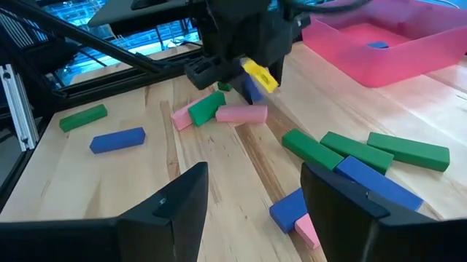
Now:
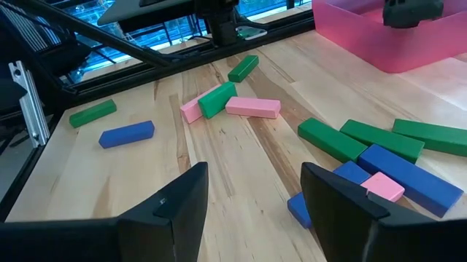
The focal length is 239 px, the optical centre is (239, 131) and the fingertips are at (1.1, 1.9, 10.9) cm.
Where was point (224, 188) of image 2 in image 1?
[211, 194]
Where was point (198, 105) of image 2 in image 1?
[188, 113]
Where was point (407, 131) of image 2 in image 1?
[380, 144]
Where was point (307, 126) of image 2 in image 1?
[291, 137]
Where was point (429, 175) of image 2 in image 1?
[395, 185]
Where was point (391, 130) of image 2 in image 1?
[366, 143]
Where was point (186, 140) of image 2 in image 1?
[176, 147]
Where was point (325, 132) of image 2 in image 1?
[307, 142]
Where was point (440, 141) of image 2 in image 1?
[408, 154]
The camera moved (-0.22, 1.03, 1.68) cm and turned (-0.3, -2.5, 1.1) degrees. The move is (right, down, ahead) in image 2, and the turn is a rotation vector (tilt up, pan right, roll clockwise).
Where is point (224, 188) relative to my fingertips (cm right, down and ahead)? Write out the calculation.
Match in image 1: (211, 194)
Lens distortion: small
Corrected for the turn = (211, 194) rotated by (0.3, 2.5, -1.1) degrees = (223, 193)
Shift in y = 193 − 188 = 5 px, too small to triangulate
Depth ≈ 24.9 cm
Right of the camera = (x − centre x) × depth ÷ focal length = (224 − 239) × 24.9 ÷ 239 = -1.6 cm
Down from the camera = (y − centre y) × depth ÷ focal length = (188 − 131) × 24.9 ÷ 239 = 5.9 cm
Offset = (right, down, depth) − fingertips = (-1.6, 5.9, 24.9) − (1.1, 1.9, 10.9) = (-2.7, 4.0, 14.0) cm
Would closing now pinch that exact spot? no
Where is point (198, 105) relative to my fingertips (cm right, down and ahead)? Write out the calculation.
Match in image 1: (188, 113)
Lens distortion: small
Corrected for the turn = (188, 113) rotated by (0.3, 2.5, -1.1) degrees = (198, 113)
Shift in y = 113 − 105 = 8 px, too small to triangulate
Depth ≈ 34.5 cm
Right of the camera = (x − centre x) × depth ÷ focal length = (198 − 239) × 34.5 ÷ 239 = -5.9 cm
Down from the camera = (y − centre y) × depth ÷ focal length = (105 − 131) × 34.5 ÷ 239 = -3.8 cm
Offset = (right, down, depth) − fingertips = (-5.9, -3.8, 34.5) − (1.1, 1.9, 10.9) = (-7.0, -5.7, 23.6) cm
Would closing now pinch that exact spot? no
